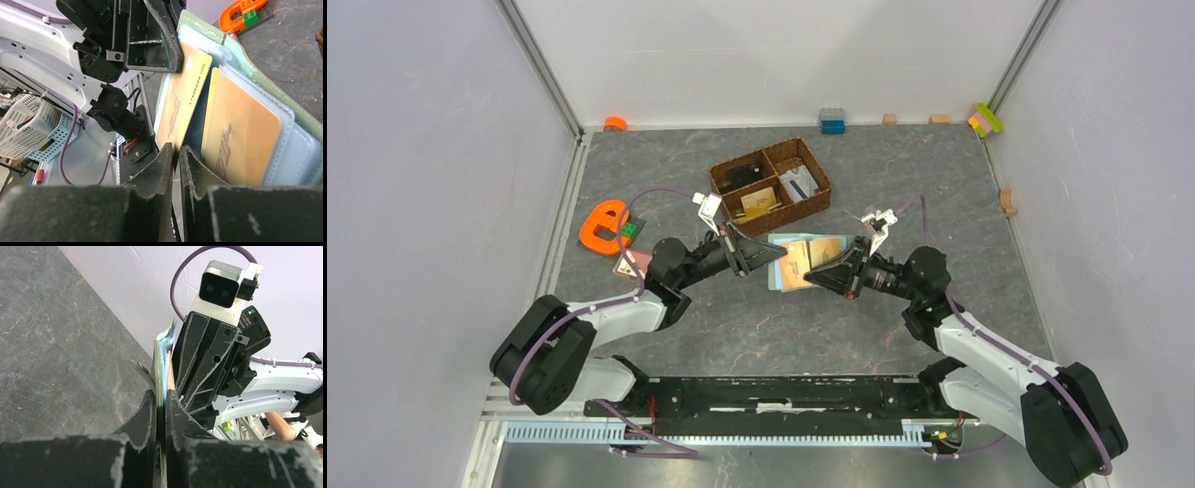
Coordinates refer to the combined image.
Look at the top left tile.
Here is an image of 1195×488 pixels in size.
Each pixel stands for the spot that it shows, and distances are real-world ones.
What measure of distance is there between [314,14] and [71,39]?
45.3 centimetres

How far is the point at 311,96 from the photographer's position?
318 millimetres

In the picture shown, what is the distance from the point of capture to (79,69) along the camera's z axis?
361 millimetres

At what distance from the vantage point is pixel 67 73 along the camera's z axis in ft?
1.484

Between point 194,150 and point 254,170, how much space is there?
5.0 cm

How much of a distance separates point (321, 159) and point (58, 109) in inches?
34.17

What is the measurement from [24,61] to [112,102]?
17.7 cm

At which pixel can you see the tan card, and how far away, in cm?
(182, 101), 14.4 cm

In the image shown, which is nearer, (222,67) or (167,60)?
(222,67)

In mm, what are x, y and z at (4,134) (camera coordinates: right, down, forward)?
(-613, 53, 898)

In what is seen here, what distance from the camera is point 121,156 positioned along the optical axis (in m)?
0.571

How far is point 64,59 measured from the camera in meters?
0.358

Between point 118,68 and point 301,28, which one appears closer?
point 118,68

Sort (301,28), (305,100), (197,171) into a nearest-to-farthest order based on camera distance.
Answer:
(197,171), (305,100), (301,28)

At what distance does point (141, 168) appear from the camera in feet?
1.587

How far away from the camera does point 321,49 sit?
0.919 ft

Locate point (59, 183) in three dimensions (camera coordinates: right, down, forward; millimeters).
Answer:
(-322, 199, 719)

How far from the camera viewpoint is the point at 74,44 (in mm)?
329
